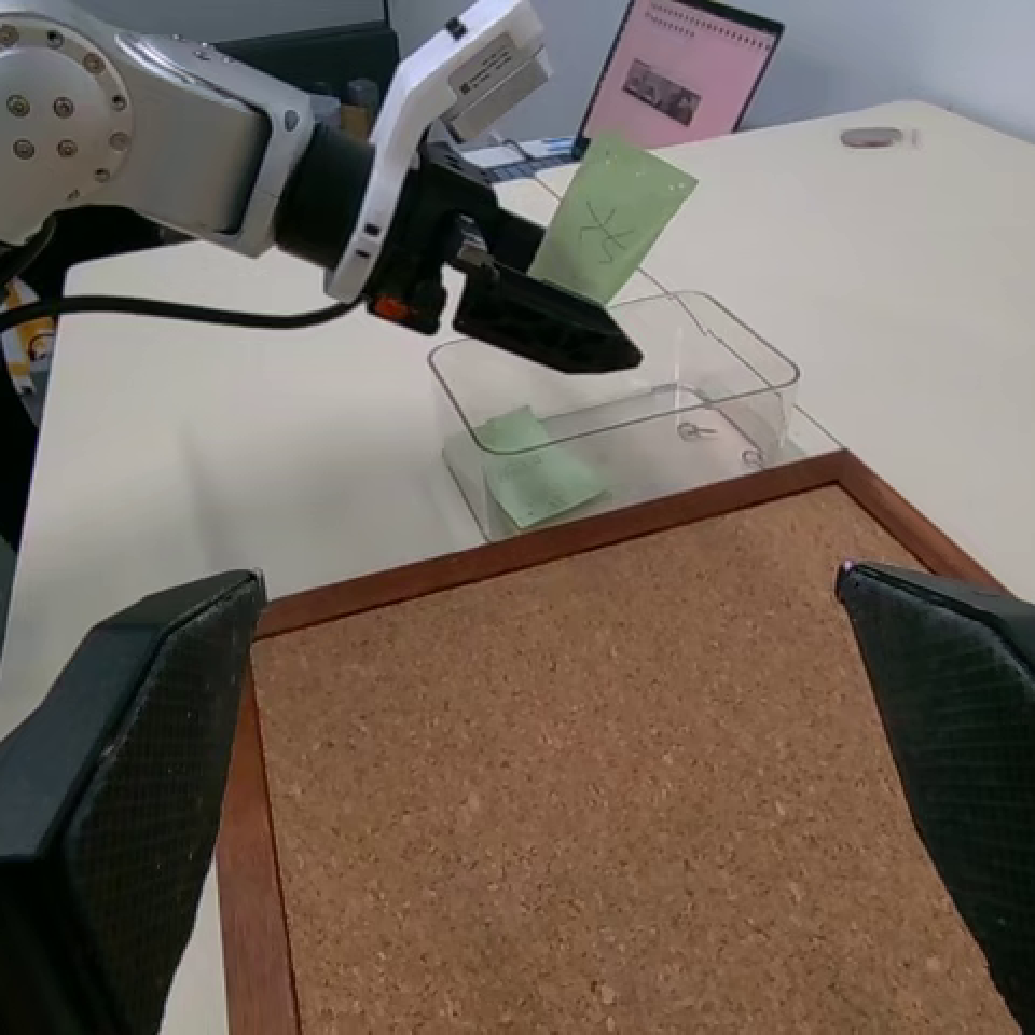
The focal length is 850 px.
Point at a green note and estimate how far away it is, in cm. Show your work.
Location: (611, 214)
Opposite edges: (561, 198), (652, 247)
Span in pixels = √((652 - 561)² + (247 - 198)²) = 103 px
Real span ≈ 4.0 cm
Distance = focal length · real span / span in pixels = 850 · 4.0 / 103 = 33.0 cm
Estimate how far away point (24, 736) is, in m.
0.063
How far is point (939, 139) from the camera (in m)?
0.709
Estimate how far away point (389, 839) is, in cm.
25.5
